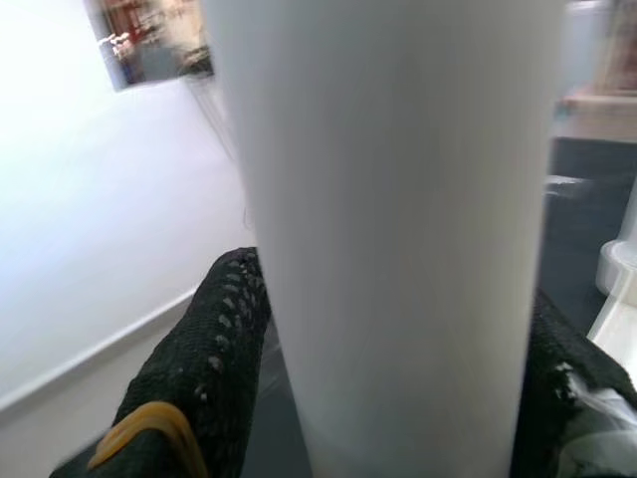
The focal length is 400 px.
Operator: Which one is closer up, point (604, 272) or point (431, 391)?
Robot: Closer: point (431, 391)
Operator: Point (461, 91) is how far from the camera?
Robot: I'd estimate 1.6 inches.
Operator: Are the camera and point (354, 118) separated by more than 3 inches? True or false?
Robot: False
